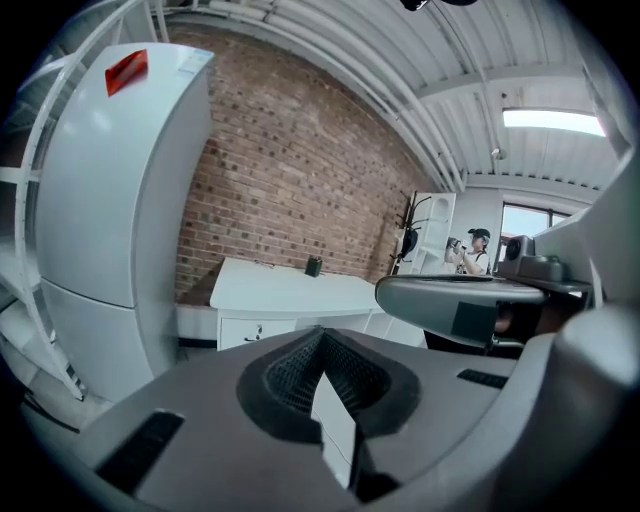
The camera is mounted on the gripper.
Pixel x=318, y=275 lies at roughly 113 centimetres from the camera.
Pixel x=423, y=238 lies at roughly 137 centimetres from the camera.
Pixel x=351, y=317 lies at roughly 104 centimetres from the camera.
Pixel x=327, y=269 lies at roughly 138 centimetres from the camera.
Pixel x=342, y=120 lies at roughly 108 centimetres from the camera.
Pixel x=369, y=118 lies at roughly 120 centimetres from the camera.
